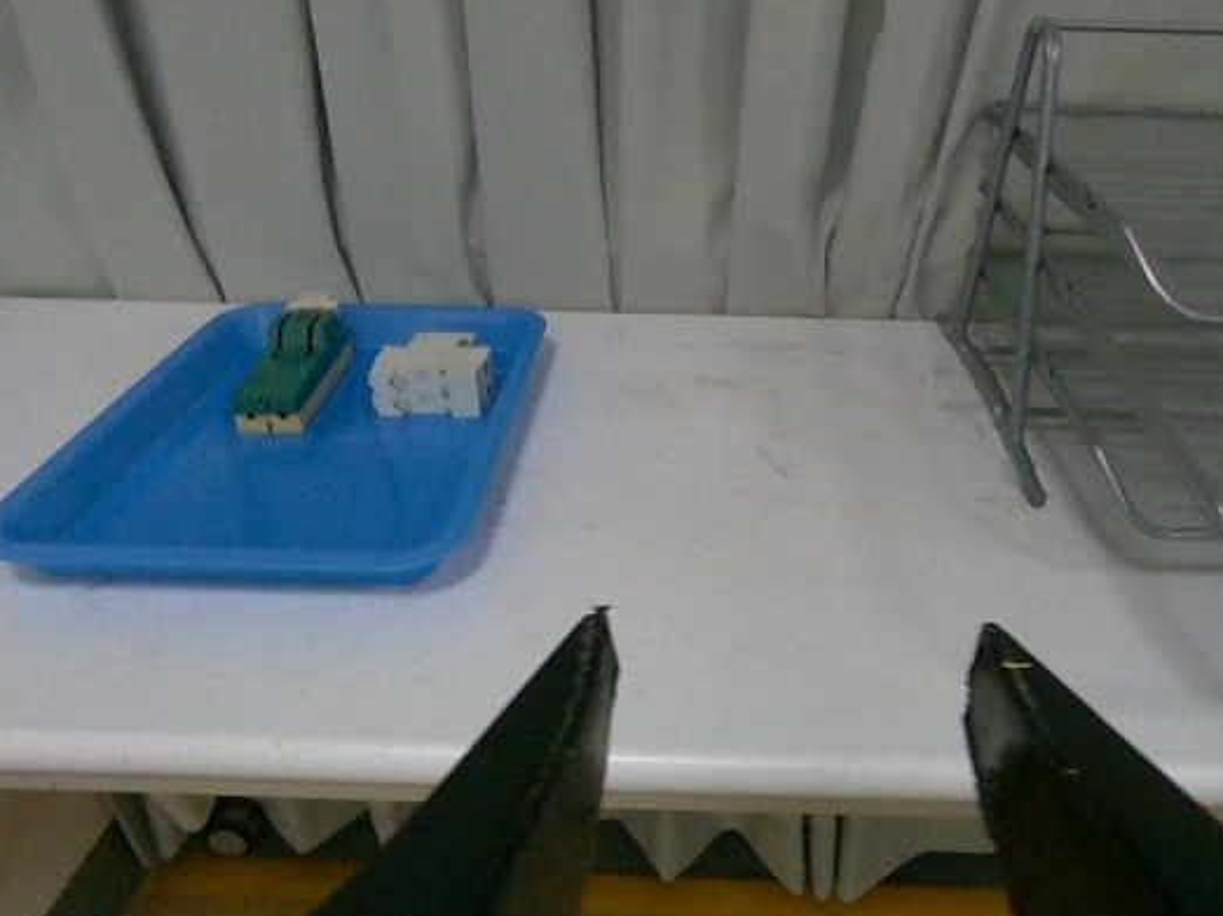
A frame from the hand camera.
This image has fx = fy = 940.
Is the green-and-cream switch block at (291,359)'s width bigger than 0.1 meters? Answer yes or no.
no
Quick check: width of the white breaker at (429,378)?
approximately 0.082 meters
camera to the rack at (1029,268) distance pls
approximately 0.585 meters
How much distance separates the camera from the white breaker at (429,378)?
approximately 0.638 meters
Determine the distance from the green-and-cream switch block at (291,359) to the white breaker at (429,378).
approximately 0.111 meters
